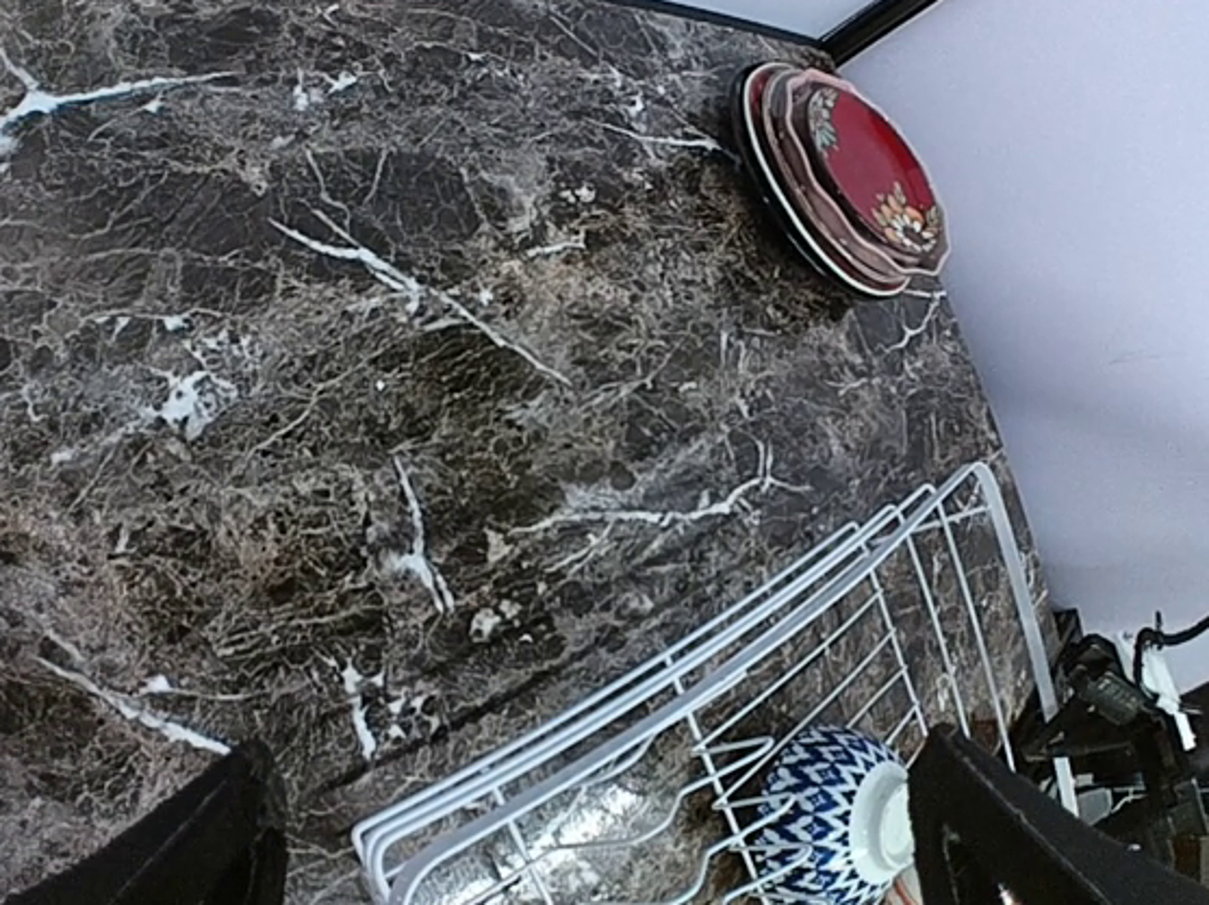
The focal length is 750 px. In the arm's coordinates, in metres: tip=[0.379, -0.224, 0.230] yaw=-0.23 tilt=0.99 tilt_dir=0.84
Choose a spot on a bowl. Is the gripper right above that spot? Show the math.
Bowl: pixel (834, 843)
Where the gripper would land: (271, 712)
Offset right in the picture ~ 0.253 m
Offset up in the picture ~ -0.072 m
Picture right, in the arm's axes = (cos(yaw), sin(yaw)) = (cos(-0.23), sin(-0.23)) = (0.974, -0.228)
Picture up, in the arm's axes = (-sin(yaw), cos(yaw)) = (0.228, 0.974)
Move = offset right * picture right + offset up * picture up = 0.253 * (0.974, -0.228) + (-0.072) * (0.228, 0.974) = (0.230, -0.128) m
Target = tip + move = (0.379, -0.224) + (0.230, -0.128) = (0.609, -0.352) m
Distance to move = sqrt(0.230**2 + (-0.128)**2) = 0.263 m
Lined up (within 0.02 m)? 0.263 >= 0.02, so no
